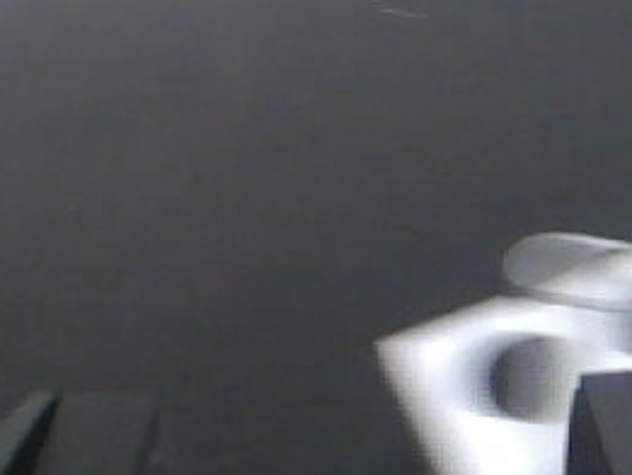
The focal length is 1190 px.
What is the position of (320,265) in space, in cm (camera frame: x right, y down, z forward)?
(0.2, 1.0, 41.5)

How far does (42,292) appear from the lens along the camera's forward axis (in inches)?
16.69

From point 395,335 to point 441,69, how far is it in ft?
0.501

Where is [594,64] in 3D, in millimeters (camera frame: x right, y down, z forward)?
(115, -71, 485)

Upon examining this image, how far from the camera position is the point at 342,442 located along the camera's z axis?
1.173ft

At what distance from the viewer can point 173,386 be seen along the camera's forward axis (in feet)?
1.258

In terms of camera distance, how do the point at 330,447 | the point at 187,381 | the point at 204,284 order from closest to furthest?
the point at 330,447, the point at 187,381, the point at 204,284

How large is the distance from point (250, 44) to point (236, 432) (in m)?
0.217

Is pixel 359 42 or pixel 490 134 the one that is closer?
pixel 490 134

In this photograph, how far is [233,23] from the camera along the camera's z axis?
1.785 ft

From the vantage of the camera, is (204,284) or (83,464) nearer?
(83,464)

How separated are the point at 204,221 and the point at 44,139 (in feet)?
0.309

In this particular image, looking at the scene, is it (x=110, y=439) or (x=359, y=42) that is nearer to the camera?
(x=110, y=439)

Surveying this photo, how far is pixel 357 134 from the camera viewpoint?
46.8cm

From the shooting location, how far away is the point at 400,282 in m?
0.402

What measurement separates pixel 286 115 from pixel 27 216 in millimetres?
109

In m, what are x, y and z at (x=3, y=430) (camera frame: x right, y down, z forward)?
(-0.029, 0.018, 0.113)

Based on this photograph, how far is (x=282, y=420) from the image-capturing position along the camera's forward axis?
368 millimetres

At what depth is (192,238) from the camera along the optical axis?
17.14 inches

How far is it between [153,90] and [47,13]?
0.311ft

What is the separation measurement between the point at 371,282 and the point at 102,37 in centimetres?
21.2

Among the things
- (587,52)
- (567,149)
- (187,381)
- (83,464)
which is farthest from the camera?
(587,52)

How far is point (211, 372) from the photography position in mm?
386
